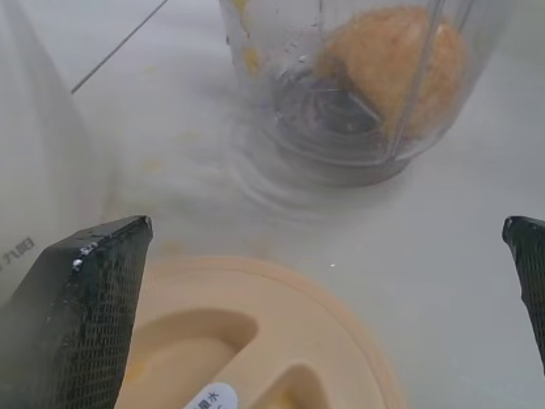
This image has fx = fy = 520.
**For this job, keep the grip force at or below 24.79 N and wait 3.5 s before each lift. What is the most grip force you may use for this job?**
24.79 N

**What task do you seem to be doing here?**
I seem to be handling items on a messy white table, perhaps the round tan object in the clear container or the peach-coloured plastic piece below me.

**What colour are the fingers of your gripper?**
The gripper fingers are black.

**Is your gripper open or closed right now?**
The gripper is open, with its fingers wide apart.

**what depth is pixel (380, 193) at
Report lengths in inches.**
It's roughly 9.2 inches from the lens.

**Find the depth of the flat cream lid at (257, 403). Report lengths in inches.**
I'd estimate 6.1 inches.

